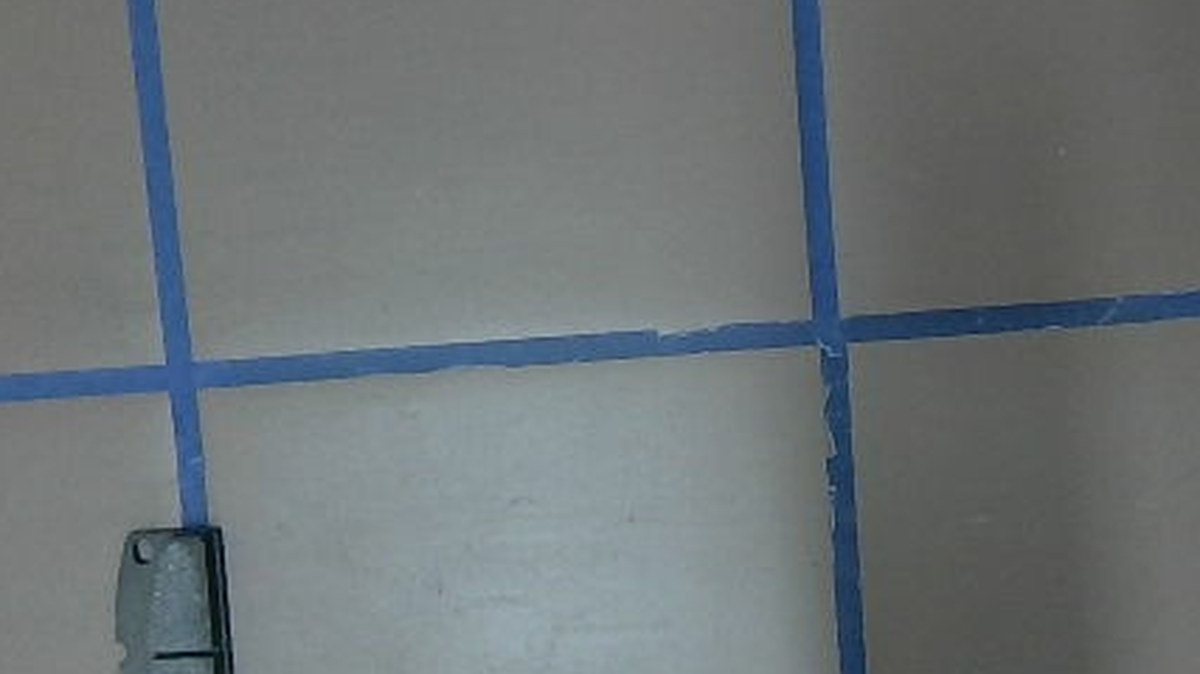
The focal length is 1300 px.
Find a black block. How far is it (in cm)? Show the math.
Location: (178, 641)
Edge pixels: (123, 652), (232, 643)
Span in pixels = sqrt((232 - 123)^2 + (652 - 643)^2) = 109 px
Actual span: about 4.1 cm
Depth = focal length * actual span / span in pixels = 1300 * 4.1 / 109 = 48.9 cm
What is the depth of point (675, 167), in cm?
47.5
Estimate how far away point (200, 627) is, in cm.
47.6
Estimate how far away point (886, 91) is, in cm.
47.3
